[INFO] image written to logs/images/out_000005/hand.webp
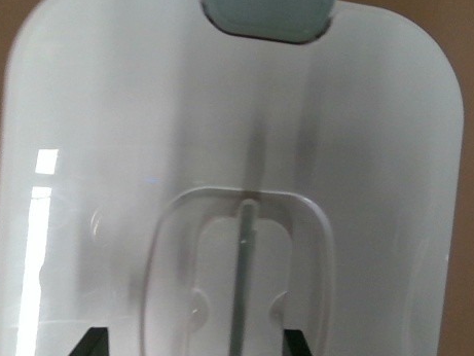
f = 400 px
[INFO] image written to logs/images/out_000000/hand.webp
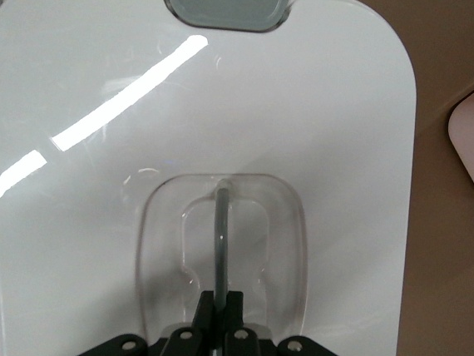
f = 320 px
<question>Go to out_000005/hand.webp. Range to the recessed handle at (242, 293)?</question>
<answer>20.5 centimeters.</answer>
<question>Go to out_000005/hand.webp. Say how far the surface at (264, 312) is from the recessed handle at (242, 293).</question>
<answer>1.6 centimeters.</answer>
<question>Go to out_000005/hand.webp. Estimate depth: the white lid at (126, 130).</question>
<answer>18.8 centimeters.</answer>
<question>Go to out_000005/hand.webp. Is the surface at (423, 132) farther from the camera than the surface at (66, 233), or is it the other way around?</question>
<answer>The surface at (423, 132).</answer>
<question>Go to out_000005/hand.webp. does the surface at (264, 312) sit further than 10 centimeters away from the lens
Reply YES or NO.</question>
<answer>YES.</answer>
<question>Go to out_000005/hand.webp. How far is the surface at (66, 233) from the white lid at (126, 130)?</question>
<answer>5.6 centimeters.</answer>
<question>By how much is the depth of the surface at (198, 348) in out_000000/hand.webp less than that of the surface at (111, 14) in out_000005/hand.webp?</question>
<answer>7.5 centimeters.</answer>
